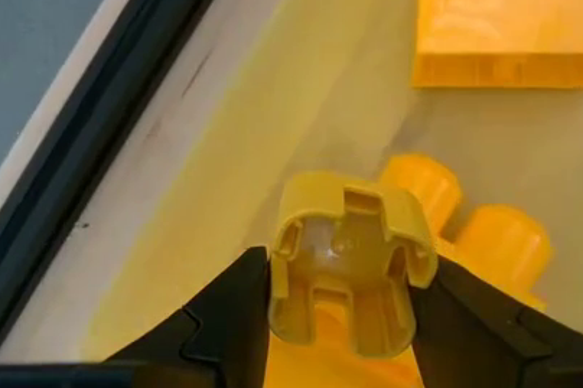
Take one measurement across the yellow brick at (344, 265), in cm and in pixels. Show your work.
Real span ≈ 3.0 cm
Edges: (269, 248), (427, 284)
Span in the image = √((427 - 269)² + (284 - 248)²) = 162 px
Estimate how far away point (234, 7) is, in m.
0.19
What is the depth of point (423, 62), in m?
0.15
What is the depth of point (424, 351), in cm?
9.0
